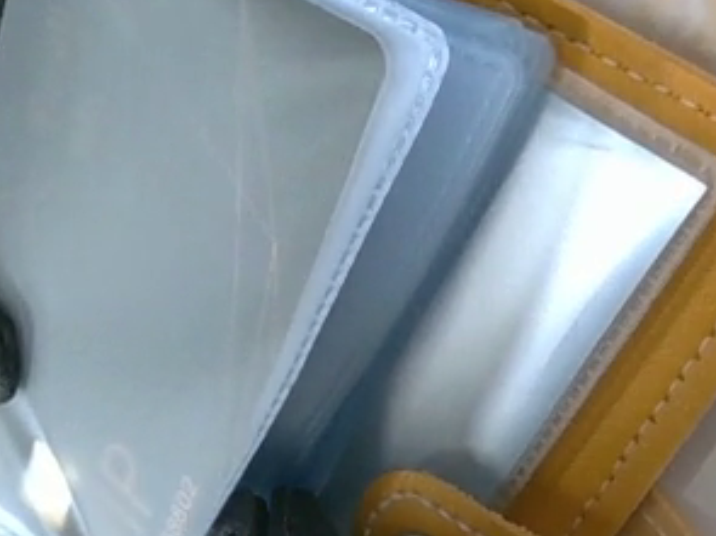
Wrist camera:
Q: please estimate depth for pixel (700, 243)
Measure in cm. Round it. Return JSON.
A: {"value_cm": 11}
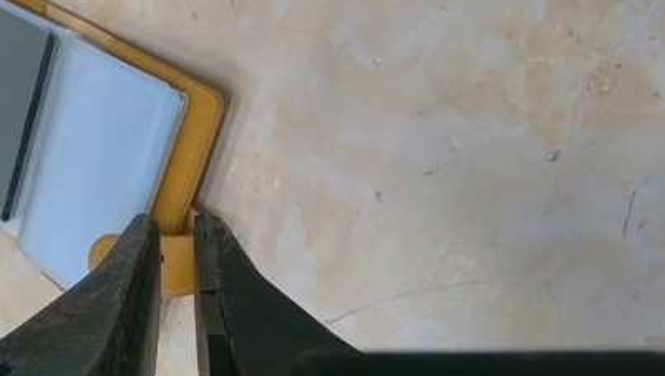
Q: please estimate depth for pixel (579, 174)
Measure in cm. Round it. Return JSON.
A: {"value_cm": 20}
